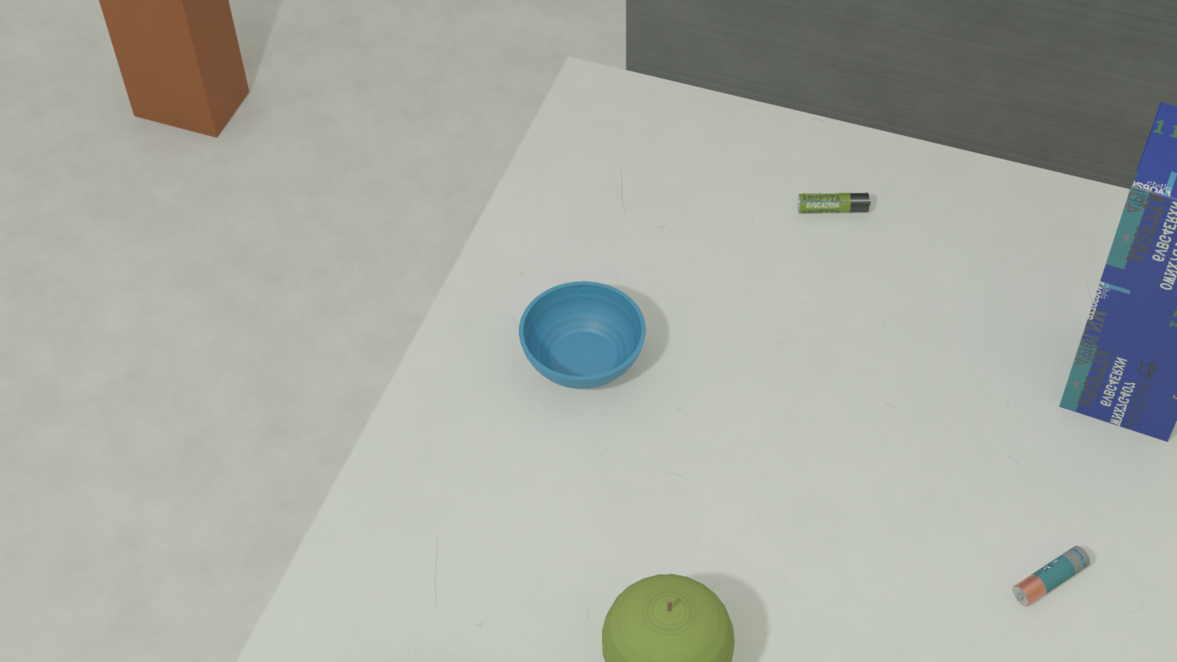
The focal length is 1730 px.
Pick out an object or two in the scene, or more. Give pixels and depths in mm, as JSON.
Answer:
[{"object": "battery", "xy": [833, 202], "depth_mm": 1230}]

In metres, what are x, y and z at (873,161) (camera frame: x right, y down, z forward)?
(0.209, -0.125, 1.272)

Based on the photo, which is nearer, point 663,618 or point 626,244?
point 663,618

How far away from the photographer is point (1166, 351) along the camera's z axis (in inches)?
41.33

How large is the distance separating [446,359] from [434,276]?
3.565 feet

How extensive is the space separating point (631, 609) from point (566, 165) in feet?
1.372

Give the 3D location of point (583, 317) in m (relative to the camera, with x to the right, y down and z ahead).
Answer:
(-0.004, -0.009, 1.170)

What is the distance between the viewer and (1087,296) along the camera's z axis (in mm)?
1188

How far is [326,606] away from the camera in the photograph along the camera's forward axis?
104.4 centimetres

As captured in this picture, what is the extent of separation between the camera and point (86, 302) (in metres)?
2.222

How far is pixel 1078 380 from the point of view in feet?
3.616

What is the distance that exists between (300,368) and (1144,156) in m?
1.355

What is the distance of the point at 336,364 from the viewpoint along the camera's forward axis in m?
2.152

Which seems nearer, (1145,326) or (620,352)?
(1145,326)

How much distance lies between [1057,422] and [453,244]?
4.139 ft

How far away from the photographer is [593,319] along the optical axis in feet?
3.837

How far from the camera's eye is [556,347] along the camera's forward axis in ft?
3.812

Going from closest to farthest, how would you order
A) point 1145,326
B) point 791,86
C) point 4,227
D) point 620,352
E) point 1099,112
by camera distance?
1. point 1145,326
2. point 620,352
3. point 1099,112
4. point 791,86
5. point 4,227
